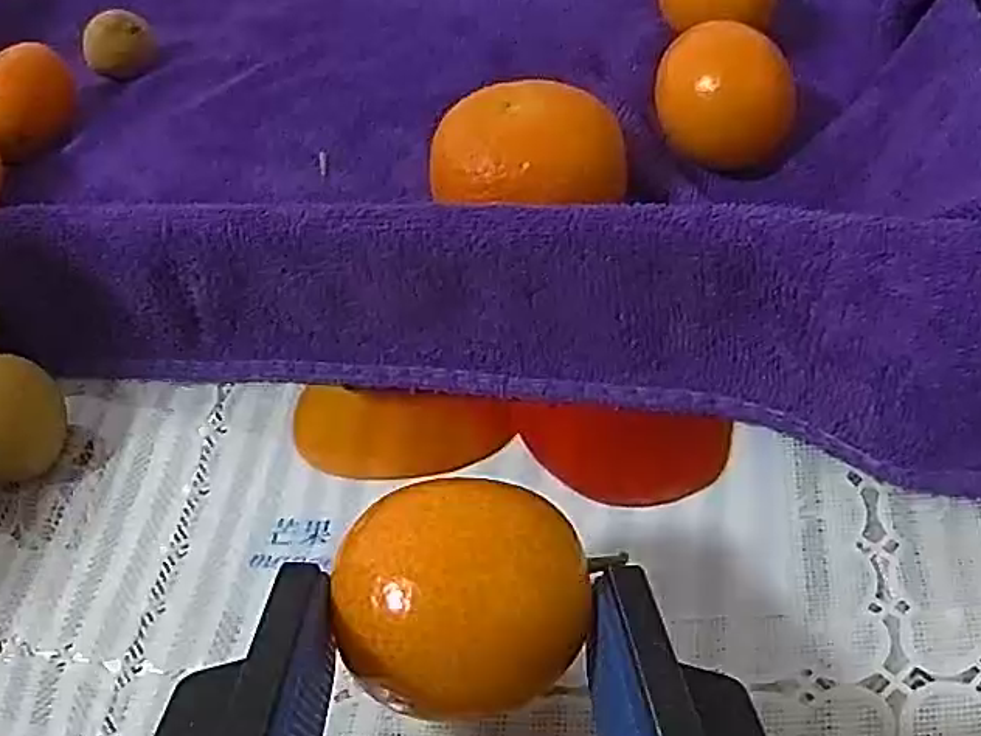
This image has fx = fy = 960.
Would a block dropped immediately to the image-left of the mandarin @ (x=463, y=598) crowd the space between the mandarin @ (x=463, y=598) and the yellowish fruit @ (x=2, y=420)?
yes
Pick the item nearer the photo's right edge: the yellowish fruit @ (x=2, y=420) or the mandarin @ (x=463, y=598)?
the mandarin
